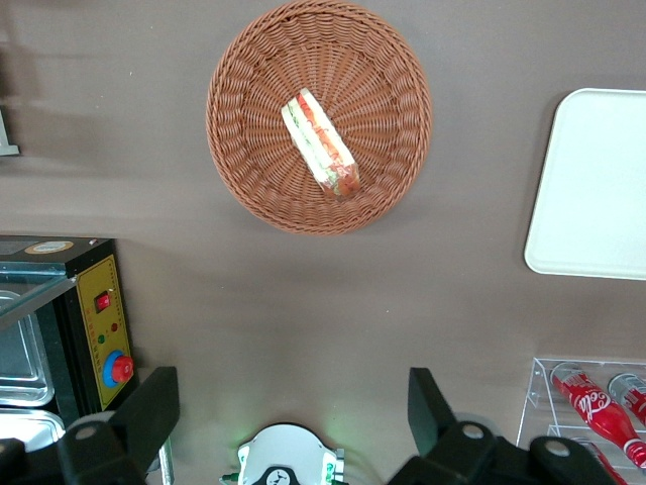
Now find how far the yellow panel at pixel (99, 329) is from point (533, 437). Answer in metres. Leave out the unit.
Answer:
0.757
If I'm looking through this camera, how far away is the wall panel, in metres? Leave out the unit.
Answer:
not in the image
Less than 1.1 meters between the lens and point (547, 280)? (yes/no)
Answer:
yes
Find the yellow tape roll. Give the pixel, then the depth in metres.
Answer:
not visible
How long would a straight line from point (190, 58) to point (231, 75) be, in metres? Leave out the unit.
Answer:
0.081
